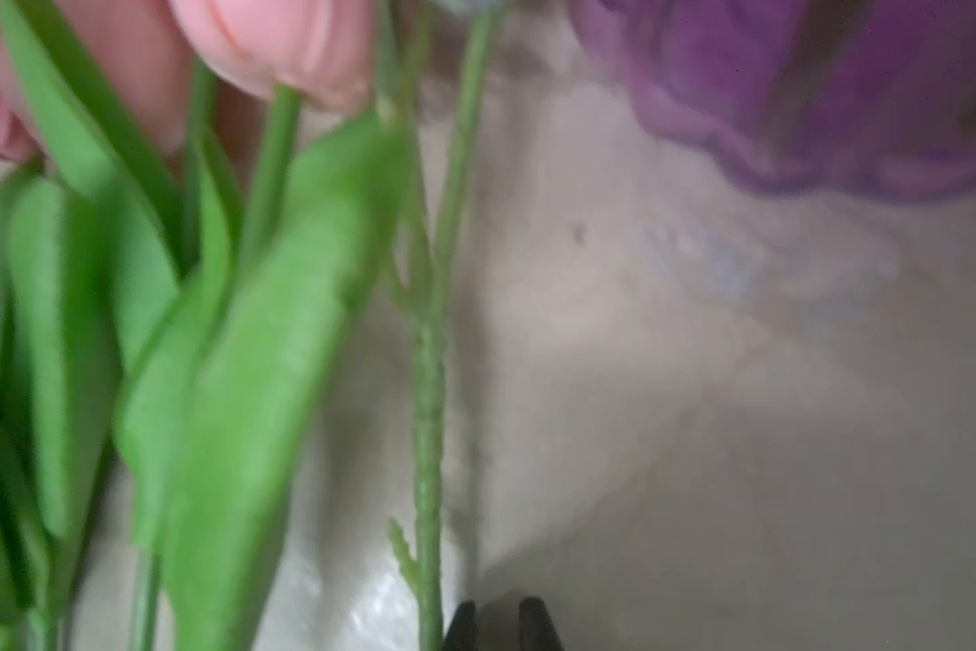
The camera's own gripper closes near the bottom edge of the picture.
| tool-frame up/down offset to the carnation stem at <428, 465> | up: 0.03 m |
